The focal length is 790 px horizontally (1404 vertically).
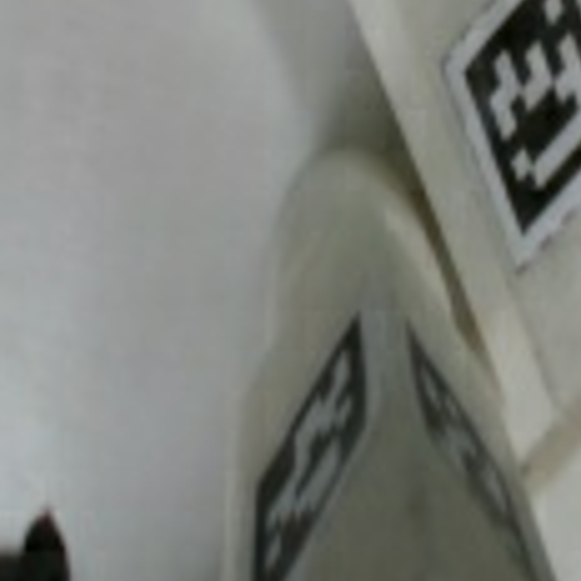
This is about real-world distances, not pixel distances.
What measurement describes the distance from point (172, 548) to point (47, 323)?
0.037 m

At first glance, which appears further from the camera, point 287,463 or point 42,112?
point 42,112

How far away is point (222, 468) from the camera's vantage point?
0.553ft

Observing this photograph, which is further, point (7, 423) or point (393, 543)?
point (7, 423)

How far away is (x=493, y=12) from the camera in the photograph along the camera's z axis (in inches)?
5.02

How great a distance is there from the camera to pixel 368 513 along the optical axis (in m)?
0.082

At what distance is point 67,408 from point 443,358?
0.285 feet

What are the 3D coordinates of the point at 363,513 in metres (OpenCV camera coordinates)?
(0.008, 0.013, 0.084)

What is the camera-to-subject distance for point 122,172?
0.157 meters

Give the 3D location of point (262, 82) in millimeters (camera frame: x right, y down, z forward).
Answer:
(-5, -23, 154)

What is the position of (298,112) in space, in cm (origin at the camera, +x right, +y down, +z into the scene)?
(0.1, -2.0, 15.5)

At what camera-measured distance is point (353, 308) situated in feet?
0.375

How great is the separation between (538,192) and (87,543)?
0.100 metres

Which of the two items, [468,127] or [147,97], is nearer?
[468,127]

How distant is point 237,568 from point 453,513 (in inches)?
1.45

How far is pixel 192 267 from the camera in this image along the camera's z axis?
0.527 feet

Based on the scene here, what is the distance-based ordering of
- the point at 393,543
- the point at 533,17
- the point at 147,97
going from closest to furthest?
1. the point at 393,543
2. the point at 533,17
3. the point at 147,97

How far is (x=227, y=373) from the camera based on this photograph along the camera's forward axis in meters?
0.165

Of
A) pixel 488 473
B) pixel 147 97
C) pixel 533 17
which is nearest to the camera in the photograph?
pixel 488 473

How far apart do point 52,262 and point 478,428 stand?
90 mm

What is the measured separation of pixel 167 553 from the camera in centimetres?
17.2

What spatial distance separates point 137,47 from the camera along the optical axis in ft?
0.500
